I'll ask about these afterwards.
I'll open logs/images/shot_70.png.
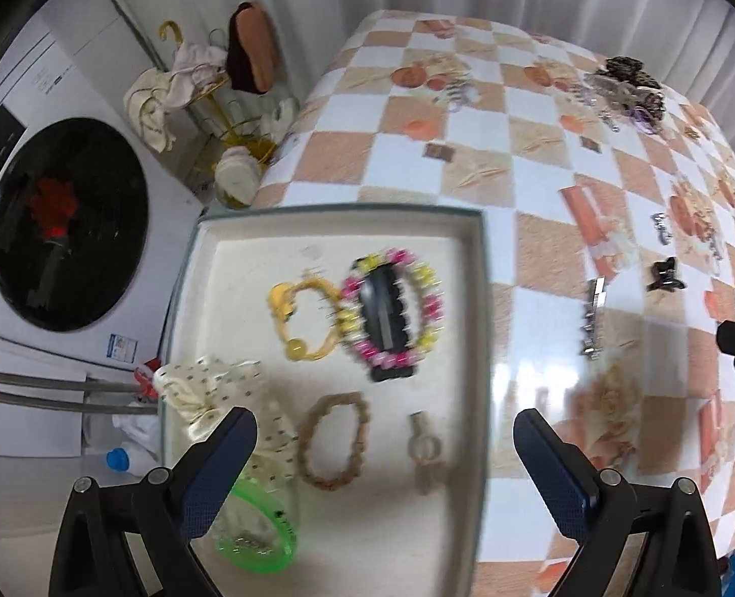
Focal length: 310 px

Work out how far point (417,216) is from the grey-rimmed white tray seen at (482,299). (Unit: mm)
70 millimetres

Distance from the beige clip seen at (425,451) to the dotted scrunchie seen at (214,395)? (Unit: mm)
133 millimetres

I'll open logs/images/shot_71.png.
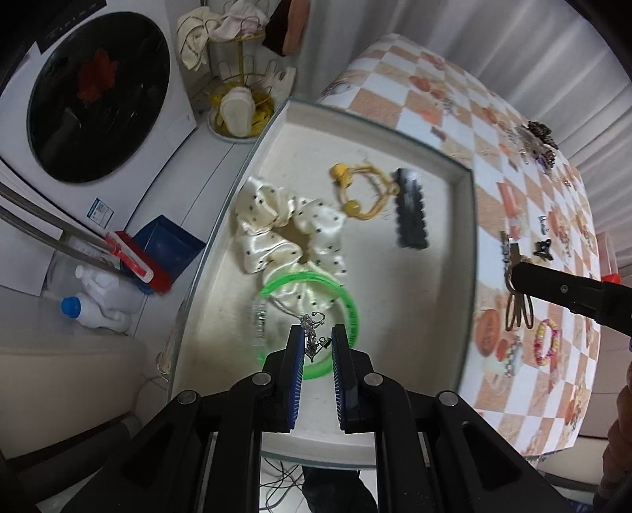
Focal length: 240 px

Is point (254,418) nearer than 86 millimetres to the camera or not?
yes

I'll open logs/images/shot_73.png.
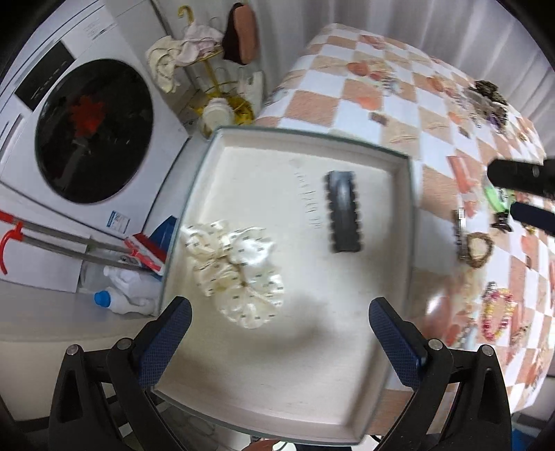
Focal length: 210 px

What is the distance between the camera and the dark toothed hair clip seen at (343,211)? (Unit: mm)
197 millimetres

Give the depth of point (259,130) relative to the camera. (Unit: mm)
202 millimetres

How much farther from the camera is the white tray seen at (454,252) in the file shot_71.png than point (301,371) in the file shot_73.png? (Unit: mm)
46 millimetres

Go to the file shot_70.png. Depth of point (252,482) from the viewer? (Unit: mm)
166 millimetres

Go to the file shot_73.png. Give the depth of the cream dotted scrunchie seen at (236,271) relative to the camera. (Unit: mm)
169 millimetres

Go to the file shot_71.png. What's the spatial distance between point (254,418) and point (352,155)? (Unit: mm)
234 millimetres

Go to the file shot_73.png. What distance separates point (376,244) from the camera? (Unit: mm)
194 millimetres

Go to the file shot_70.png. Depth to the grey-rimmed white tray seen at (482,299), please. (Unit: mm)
177 millimetres

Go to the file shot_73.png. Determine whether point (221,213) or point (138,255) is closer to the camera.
point (221,213)

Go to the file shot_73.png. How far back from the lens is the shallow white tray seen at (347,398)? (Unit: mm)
160 millimetres

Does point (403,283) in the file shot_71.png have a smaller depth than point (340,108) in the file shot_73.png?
yes

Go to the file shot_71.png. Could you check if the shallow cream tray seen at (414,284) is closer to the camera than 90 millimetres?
no

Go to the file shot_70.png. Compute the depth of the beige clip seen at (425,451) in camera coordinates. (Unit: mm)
174 millimetres

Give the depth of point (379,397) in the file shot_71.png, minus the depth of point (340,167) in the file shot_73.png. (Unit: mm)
-146 millimetres

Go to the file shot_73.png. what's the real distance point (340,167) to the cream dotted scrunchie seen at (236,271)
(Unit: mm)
152 millimetres

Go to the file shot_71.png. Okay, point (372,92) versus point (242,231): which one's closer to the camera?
point (242,231)

